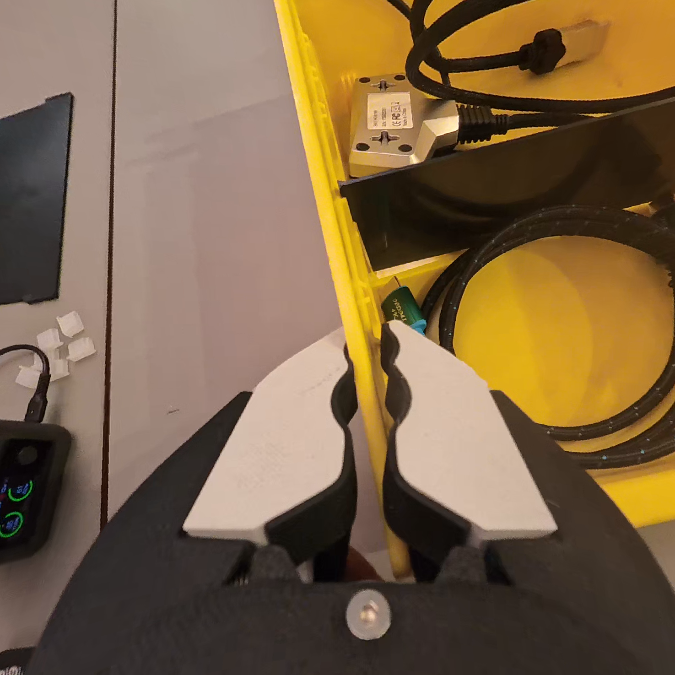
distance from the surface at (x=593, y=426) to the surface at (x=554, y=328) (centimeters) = 5.5
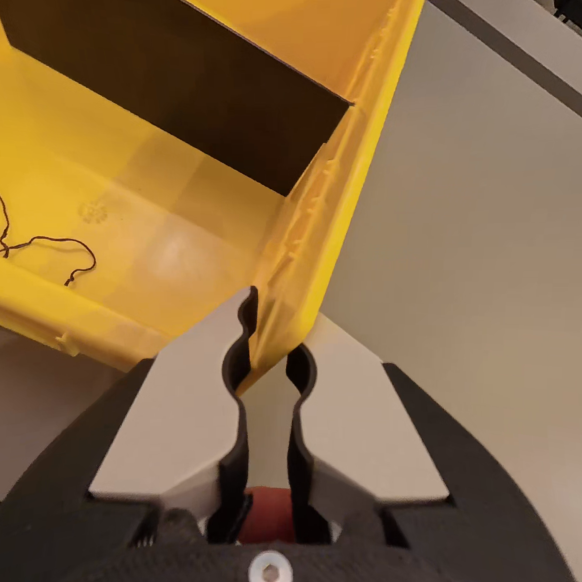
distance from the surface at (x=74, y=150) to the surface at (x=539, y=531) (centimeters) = 24.5
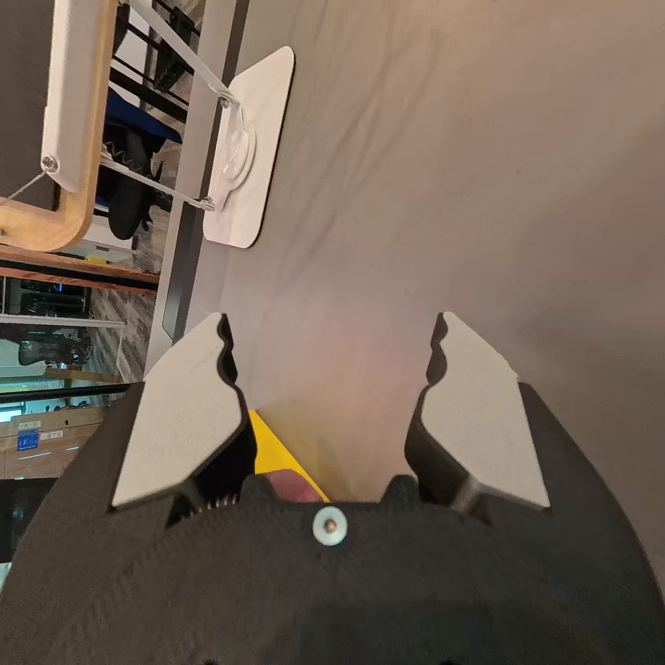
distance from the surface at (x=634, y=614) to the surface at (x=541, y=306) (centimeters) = 13.9
